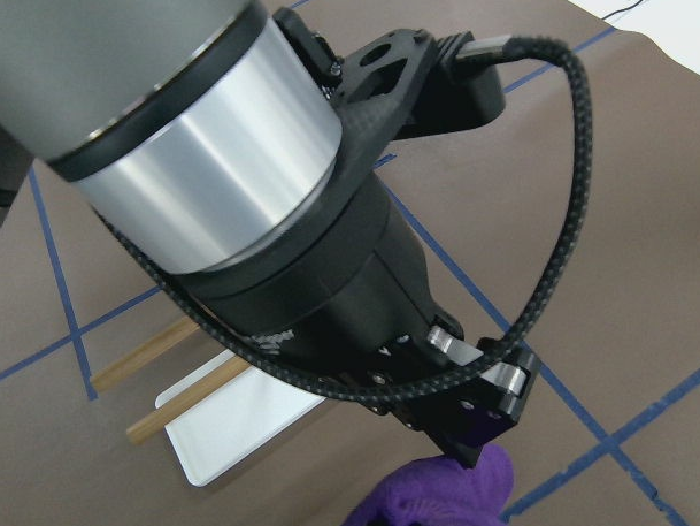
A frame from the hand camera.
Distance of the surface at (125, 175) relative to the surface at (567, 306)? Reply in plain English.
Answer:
Taking depth into account, the surface at (567, 306) and the surface at (125, 175) are 478 millimetres apart.
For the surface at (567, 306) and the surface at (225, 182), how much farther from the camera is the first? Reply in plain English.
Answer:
The surface at (567, 306) is farther from the camera than the surface at (225, 182) by 384 millimetres.
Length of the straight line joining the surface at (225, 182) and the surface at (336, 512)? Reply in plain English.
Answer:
A straight line from the surface at (225, 182) to the surface at (336, 512) would be 401 millimetres long.
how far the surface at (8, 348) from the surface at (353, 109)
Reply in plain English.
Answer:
Measured point to point, the surface at (8, 348) and the surface at (353, 109) are 629 millimetres apart.
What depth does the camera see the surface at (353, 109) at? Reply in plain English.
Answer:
The z-distance from the camera to the surface at (353, 109) is 177 millimetres.
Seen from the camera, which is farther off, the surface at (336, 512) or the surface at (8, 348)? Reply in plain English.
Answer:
Comparing the surface at (8, 348) and the surface at (336, 512), the more distant object is the surface at (8, 348).
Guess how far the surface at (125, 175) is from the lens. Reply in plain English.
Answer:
From the viewpoint of this photo, the surface at (125, 175) is 135 millimetres away.
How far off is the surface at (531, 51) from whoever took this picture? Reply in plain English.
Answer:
The camera sees the surface at (531, 51) at a depth of 174 millimetres.
